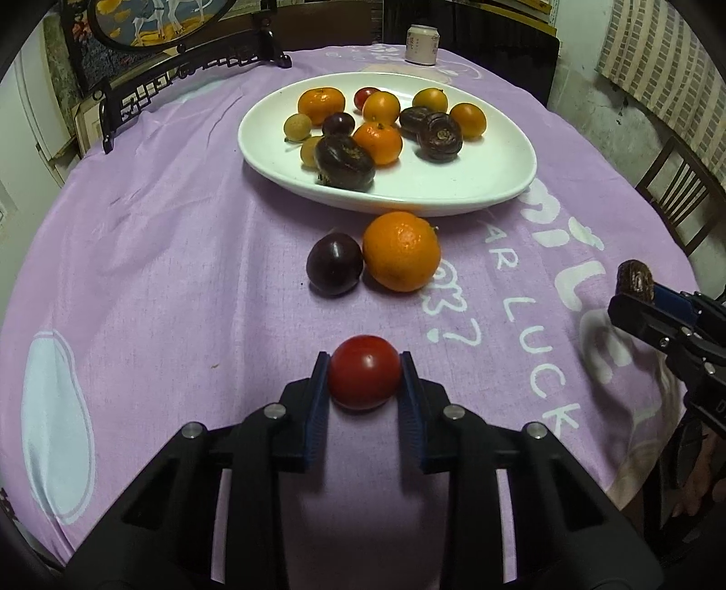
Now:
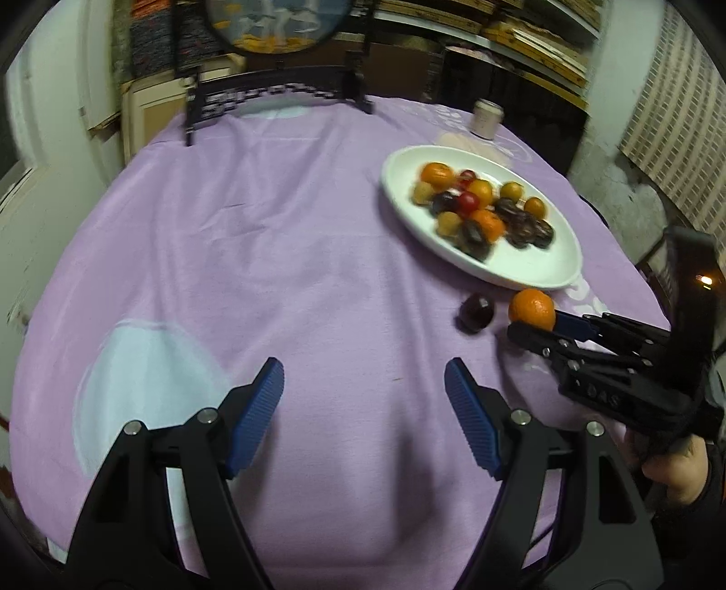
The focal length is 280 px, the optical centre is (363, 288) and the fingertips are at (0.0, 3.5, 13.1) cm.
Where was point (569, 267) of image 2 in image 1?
[515, 174]
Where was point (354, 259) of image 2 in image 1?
[201, 225]
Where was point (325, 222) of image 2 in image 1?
[188, 192]
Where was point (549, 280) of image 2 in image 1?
[485, 194]
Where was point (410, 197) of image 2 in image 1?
[285, 136]
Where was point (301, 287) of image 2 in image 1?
[141, 270]
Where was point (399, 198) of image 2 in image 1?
[265, 139]
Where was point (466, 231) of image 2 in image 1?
[321, 153]
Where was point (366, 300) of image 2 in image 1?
[200, 271]
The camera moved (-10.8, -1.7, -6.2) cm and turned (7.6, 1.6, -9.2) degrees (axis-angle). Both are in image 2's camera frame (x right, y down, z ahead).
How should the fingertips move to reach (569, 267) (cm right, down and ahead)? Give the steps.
In image 1: (515, 174)
Lens distortion: too large to triangulate
Depth by eye ~ 25.0 cm
Right of the camera ~ 23.2 cm
Down from the camera ~ -2.3 cm
From the fingertips = (right, down, depth) - fingertips = (23.2, -2.3, 25.0) - (0.0, 3.5, 13.1) = (23.2, -5.8, 11.9) cm
Would closing now pinch that exact spot? no
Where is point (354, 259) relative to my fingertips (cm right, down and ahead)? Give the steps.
In image 1: (201, 225)
Lens distortion: too large to triangulate
Depth by eye ~ 23.5 cm
Right of the camera = (x - centre x) * depth / focal length = (354 - 363) * 23.5 / 280 = -0.8 cm
Down from the camera = (y - centre y) * depth / focal length = (259 - 288) * 23.5 / 280 = -2.4 cm
From the fingertips = (right, down, depth) - fingertips = (-0.8, -2.4, 23.5) - (0.0, 3.5, 13.1) = (-0.8, -5.9, 10.4) cm
Would closing now pinch that exact spot? no
